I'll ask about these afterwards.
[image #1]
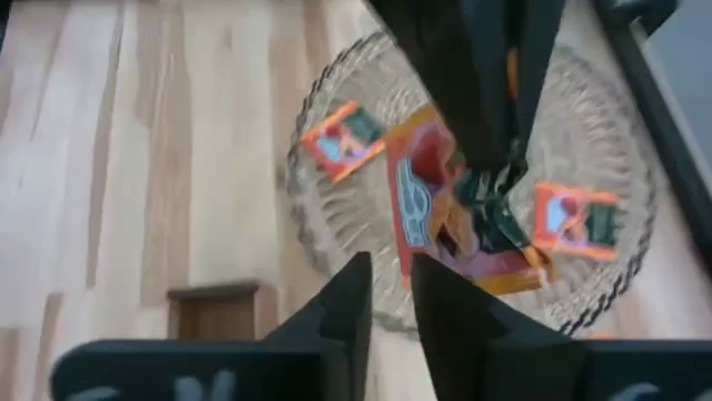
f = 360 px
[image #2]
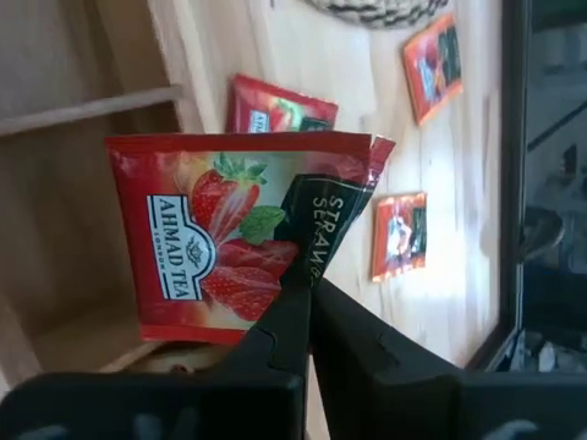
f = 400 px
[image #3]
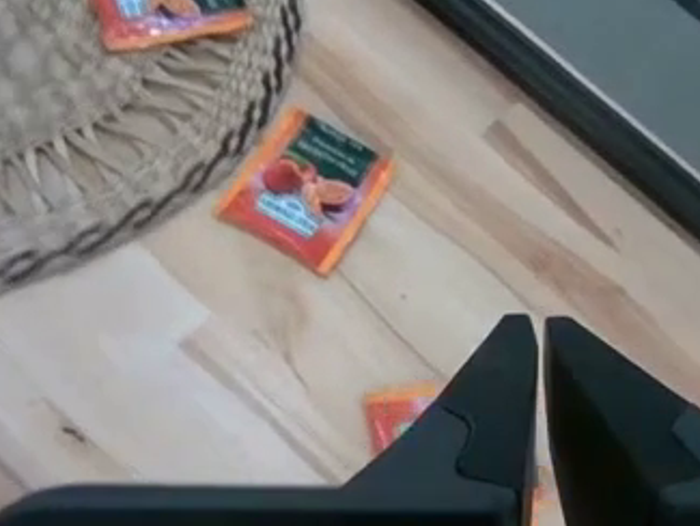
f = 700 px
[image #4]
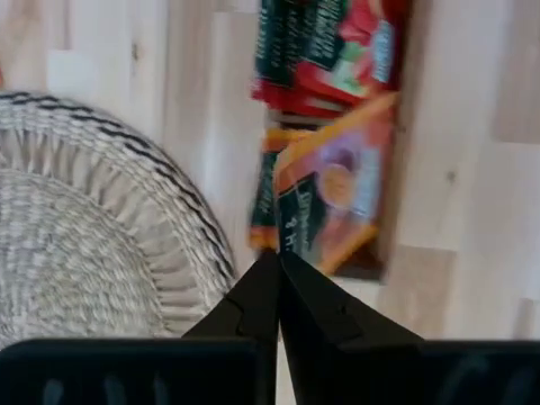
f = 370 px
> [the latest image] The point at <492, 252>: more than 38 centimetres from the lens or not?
no
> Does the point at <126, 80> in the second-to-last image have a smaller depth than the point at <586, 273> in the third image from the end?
yes
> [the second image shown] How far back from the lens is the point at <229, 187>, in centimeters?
10
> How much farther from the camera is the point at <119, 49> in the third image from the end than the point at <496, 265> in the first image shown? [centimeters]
3
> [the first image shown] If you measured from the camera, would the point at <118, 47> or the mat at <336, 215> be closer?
mat at <336, 215>
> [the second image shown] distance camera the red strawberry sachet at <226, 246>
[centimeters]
11
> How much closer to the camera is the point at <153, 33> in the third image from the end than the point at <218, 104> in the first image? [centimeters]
29
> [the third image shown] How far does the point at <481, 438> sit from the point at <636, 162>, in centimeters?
38
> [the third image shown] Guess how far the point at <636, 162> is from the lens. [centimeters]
40
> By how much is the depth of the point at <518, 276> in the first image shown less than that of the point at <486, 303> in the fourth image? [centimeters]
15
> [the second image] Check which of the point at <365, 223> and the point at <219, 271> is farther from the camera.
point at <365, 223>
